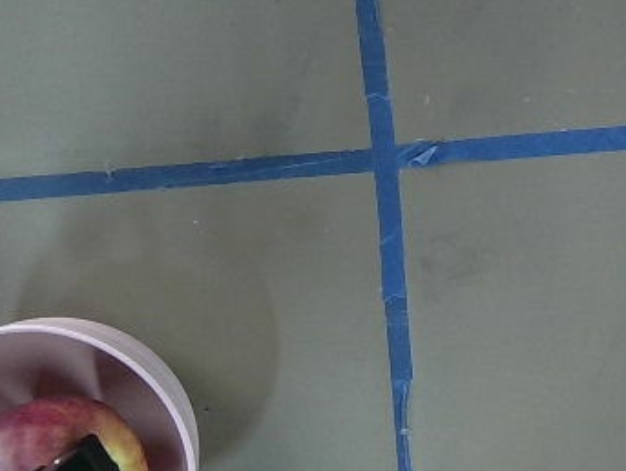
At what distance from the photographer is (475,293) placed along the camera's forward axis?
1.180ft

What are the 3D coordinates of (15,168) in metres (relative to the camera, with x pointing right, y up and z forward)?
(-0.124, 0.028, 0.373)

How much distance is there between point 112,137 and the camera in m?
0.365

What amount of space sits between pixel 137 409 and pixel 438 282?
14.4cm

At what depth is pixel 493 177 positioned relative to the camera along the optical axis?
0.348 metres

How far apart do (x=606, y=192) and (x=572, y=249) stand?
0.028 m

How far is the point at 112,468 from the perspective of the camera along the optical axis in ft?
1.059

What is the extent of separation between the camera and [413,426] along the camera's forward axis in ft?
1.240

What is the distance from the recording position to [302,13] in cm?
34.4

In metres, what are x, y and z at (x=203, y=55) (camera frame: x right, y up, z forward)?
(-0.043, 0.072, 0.352)

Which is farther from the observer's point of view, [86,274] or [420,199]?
[86,274]

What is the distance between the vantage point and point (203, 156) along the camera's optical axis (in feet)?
1.187

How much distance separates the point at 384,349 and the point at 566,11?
160mm

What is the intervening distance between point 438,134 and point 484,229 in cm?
4.4

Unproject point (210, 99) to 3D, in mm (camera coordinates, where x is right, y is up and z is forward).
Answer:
(-41, 55, 356)

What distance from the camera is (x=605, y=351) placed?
1.173 ft

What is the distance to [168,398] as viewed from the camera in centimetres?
34.1

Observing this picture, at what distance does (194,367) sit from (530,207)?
0.164 meters

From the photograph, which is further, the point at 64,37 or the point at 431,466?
the point at 431,466

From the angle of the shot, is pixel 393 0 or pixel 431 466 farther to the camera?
pixel 431 466

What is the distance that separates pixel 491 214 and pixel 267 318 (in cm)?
10.8
